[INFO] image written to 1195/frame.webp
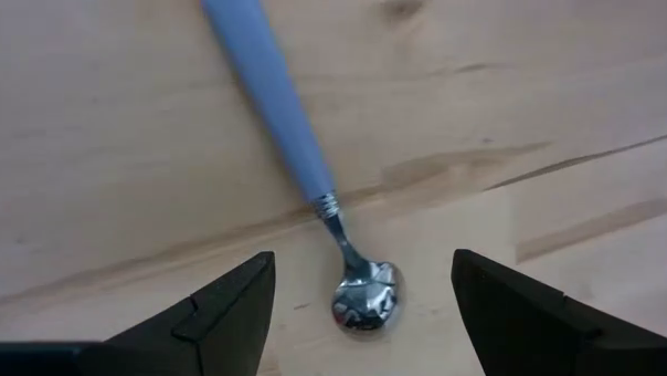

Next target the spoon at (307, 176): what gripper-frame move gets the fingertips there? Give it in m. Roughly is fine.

0.02m left; 0.02m up; 0.03m forward

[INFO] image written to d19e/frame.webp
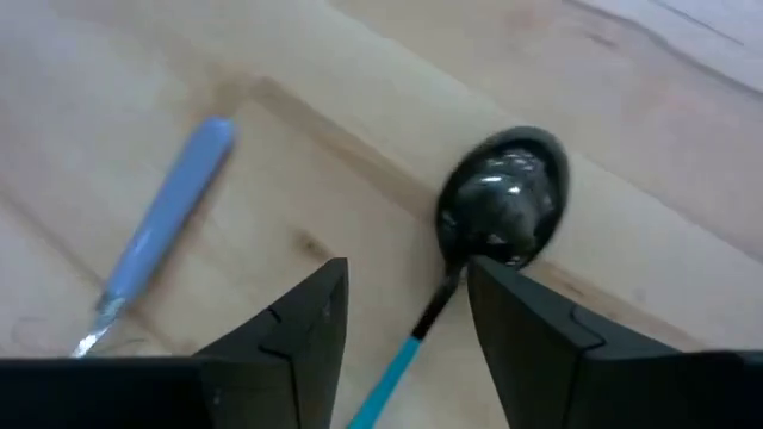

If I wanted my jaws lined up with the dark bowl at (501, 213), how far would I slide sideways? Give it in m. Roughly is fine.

0.03m right

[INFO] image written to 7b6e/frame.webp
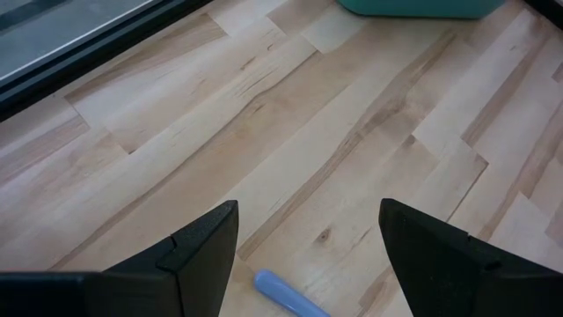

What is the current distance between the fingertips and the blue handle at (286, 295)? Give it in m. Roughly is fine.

0.16m

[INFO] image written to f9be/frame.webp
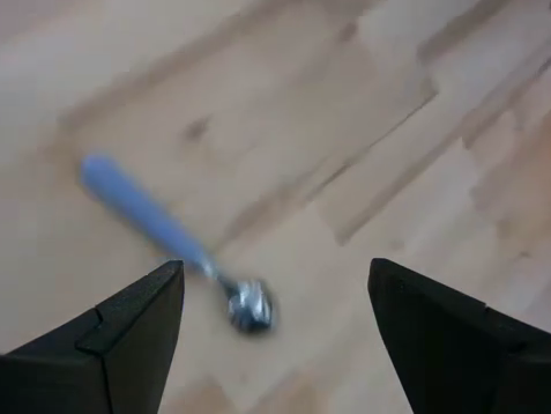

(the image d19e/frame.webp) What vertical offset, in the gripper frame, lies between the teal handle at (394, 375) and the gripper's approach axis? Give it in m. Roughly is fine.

0.05m down

